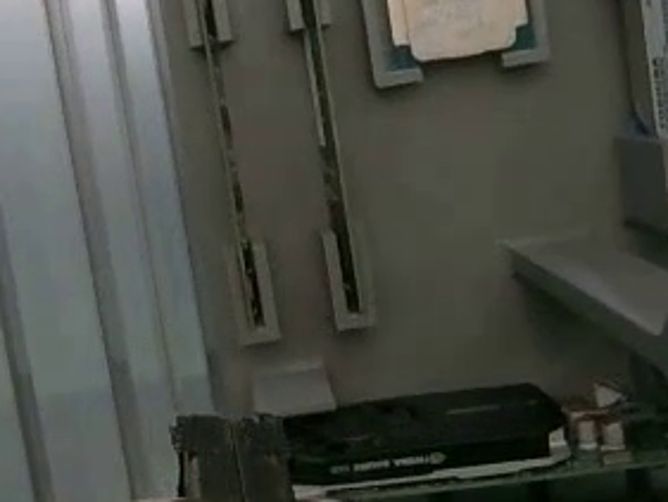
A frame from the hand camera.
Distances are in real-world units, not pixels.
- What's the straight distance from pixel (x=633, y=305) over to pixel (x=440, y=429)?
- approx. 7.6 cm
- What's the straight distance from pixel (x=110, y=270) over to pixel (x=334, y=24)?
- approx. 13.0 cm
- What's the straight distance from pixel (x=250, y=303) over to pixel (x=600, y=110)?
- approx. 15.0 cm
- Estimate how far from the lens pixel (x=110, y=270) is.
- approx. 36.8 cm
- What's the depth of pixel (x=250, y=303) in this frame?
- approx. 34.7 cm
- Which has more distance from the camera: pixel (x=633, y=305) or pixel (x=643, y=15)?
- pixel (x=643, y=15)
- In this picture, how far from the camera is pixel (x=600, y=110)?
- approx. 36.8 cm
- How far off is pixel (x=440, y=429) from whoever took this picture?
- approx. 32.0 cm
